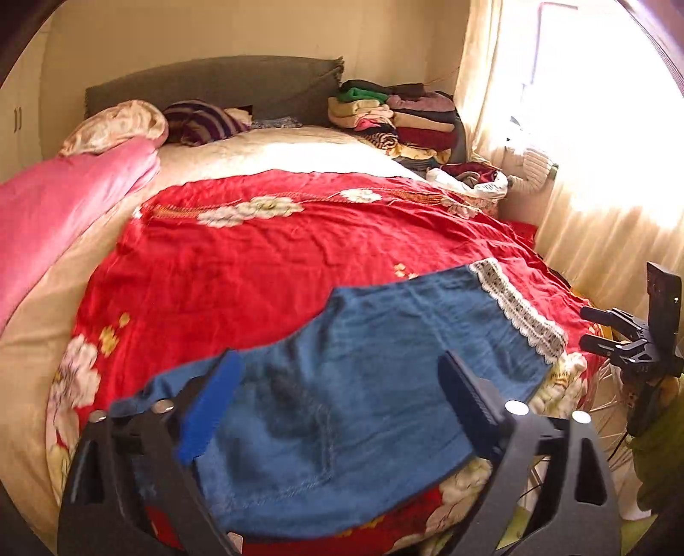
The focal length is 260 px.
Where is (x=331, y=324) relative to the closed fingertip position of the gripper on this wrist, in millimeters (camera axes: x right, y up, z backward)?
(-8, -9, -143)

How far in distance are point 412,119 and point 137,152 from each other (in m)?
1.767

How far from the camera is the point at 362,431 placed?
19.7 cm

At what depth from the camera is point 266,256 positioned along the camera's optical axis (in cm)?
37.2

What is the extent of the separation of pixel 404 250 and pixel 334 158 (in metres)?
0.639

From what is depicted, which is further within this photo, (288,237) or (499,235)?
(499,235)

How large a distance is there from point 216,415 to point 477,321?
32.0 cm

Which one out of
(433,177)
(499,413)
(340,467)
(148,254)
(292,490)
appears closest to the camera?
(499,413)

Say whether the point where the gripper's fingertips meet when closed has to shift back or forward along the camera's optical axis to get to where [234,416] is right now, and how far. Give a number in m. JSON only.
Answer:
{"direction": "forward", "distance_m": 0.048}

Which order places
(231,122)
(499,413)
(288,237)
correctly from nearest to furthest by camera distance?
(499,413) → (288,237) → (231,122)

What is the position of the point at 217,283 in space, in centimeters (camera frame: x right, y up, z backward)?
(-15.6, -0.2, -31.3)

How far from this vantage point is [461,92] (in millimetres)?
1579

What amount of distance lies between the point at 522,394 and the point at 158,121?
1.680 metres

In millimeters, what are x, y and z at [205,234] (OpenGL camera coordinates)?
(-223, 80, -393)

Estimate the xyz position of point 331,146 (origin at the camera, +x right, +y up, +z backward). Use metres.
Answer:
(-0.040, 0.632, -1.119)

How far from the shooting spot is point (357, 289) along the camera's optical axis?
0.322m

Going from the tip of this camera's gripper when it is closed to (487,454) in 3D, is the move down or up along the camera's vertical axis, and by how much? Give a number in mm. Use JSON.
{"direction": "down", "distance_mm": 19}

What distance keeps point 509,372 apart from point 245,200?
568 millimetres

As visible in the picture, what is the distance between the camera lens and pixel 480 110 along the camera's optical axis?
4.877 ft

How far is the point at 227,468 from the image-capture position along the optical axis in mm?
141

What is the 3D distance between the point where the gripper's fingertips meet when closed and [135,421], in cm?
9.9

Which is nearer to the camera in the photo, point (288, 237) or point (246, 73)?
point (288, 237)

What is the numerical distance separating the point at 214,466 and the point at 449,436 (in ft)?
0.654

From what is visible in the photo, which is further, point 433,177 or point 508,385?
point 433,177

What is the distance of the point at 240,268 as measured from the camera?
1.121ft

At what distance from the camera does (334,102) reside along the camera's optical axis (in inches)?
69.73

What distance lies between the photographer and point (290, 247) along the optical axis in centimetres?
39.8
